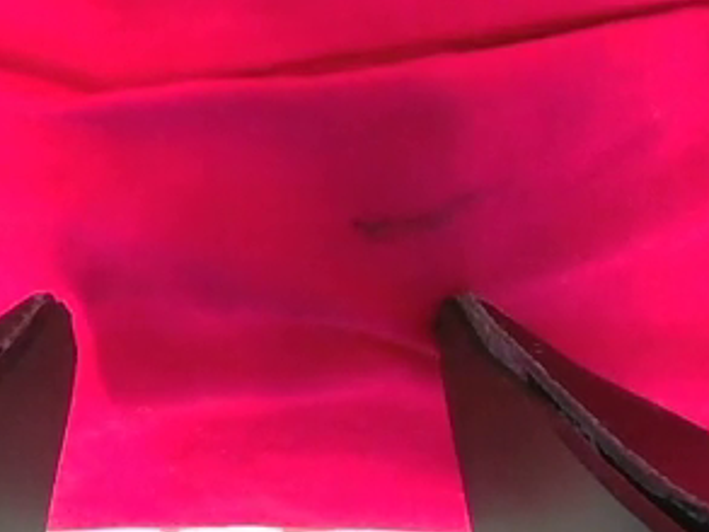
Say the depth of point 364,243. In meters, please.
0.143 m
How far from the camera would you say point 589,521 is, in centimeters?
8.6 cm
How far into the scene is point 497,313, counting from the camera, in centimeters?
13.6 cm
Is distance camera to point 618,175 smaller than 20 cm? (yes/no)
yes
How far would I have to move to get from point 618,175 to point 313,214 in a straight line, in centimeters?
4.3 cm
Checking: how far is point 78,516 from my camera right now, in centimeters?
17.6 cm
